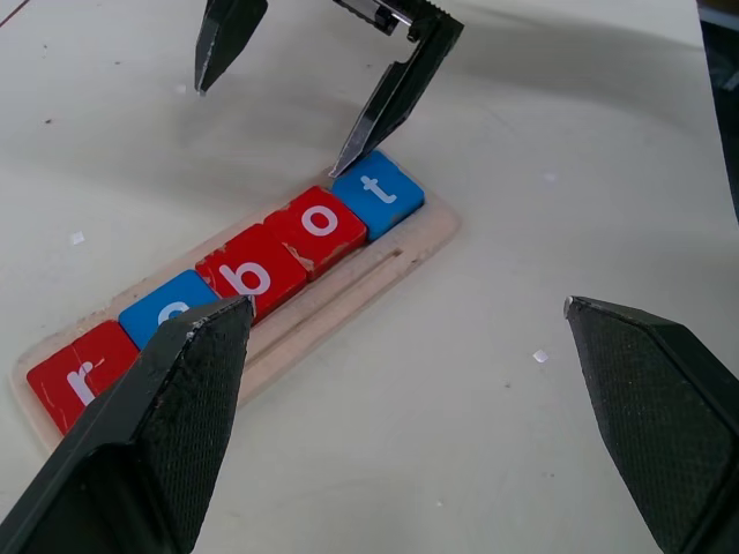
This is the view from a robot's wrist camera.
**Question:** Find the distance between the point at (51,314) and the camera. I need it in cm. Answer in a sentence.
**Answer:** Relative to the camera, the point at (51,314) sits at a depth of 17 cm.

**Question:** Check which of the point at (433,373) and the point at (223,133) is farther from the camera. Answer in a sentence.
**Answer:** For the point at (433,373) versus the point at (223,133), the deeper object is the point at (223,133).

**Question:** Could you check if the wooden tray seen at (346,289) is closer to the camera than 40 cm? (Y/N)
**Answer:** Y.

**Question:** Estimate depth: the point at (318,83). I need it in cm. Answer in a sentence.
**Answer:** The distance between the camera and the point at (318,83) comes out to 24 cm.

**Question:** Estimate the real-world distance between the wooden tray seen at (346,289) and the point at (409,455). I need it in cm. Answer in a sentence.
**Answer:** The distance separating the wooden tray seen at (346,289) and the point at (409,455) is roughly 7 cm.

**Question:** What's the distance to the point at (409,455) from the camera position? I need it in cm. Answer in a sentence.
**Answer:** The distance between the camera and the point at (409,455) comes out to 16 cm.

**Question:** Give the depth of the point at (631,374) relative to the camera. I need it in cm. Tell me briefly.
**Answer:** The depth of the point at (631,374) is 8 cm.

